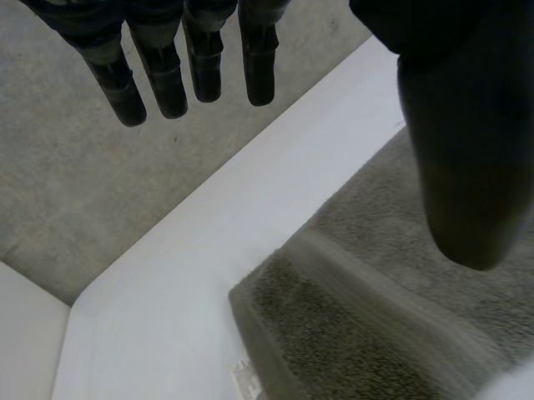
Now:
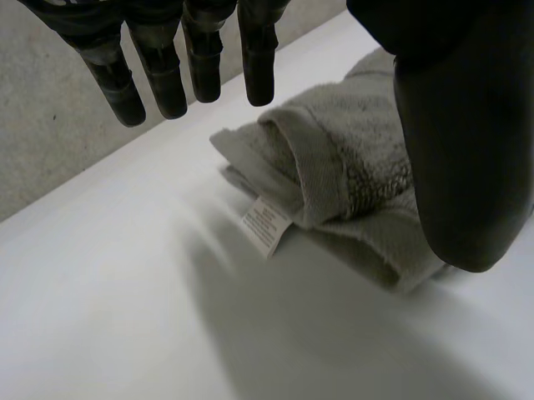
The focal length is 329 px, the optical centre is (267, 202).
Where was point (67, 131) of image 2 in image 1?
[185, 150]
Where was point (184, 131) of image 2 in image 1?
[293, 135]
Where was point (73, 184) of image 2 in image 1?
[197, 197]
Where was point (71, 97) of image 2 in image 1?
[187, 119]
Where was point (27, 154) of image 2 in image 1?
[155, 175]
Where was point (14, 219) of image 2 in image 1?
[153, 234]
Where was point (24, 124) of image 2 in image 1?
[153, 149]
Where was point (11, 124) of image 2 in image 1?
[143, 151]
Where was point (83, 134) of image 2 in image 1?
[198, 151]
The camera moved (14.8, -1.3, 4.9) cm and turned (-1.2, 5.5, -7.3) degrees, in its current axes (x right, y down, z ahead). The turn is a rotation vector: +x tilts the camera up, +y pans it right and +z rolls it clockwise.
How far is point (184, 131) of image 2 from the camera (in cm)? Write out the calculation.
Same point in image 1: (293, 135)
Lens distortion: small
Without the rotation = (293, 135) rotated by (1.2, -5.5, 7.3) degrees = (270, 130)
Parallax in x = 270 − 184 = 86 px
Pixels from centre = 270 − 267 = 3 px
Depth = (focal length × move right − pixels from centre × move ahead) ÷ parallax = (329 × 14.8 − 3 × 4.9) ÷ 86 = (4869.2 − 14.7) ÷ 86 = 4854.5 ÷ 86 = 56.4 cm
